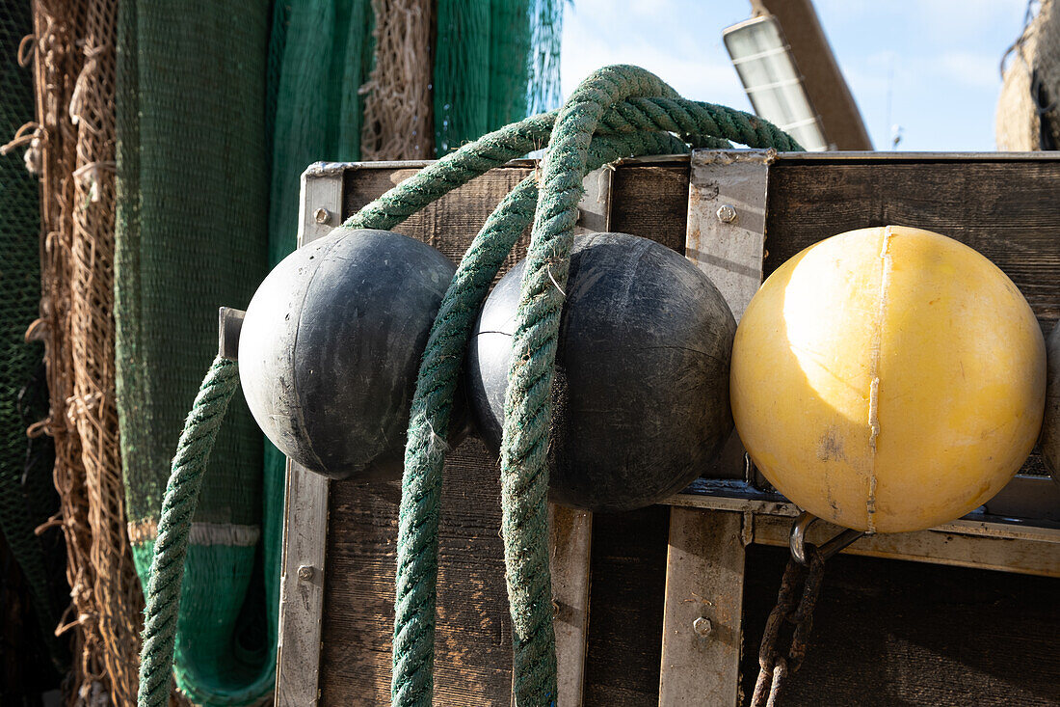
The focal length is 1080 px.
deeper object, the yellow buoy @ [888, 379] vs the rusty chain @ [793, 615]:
the rusty chain
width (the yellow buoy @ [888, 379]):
224 mm
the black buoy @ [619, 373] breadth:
211 mm
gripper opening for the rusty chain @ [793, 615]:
35 mm
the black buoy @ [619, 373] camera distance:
805 mm
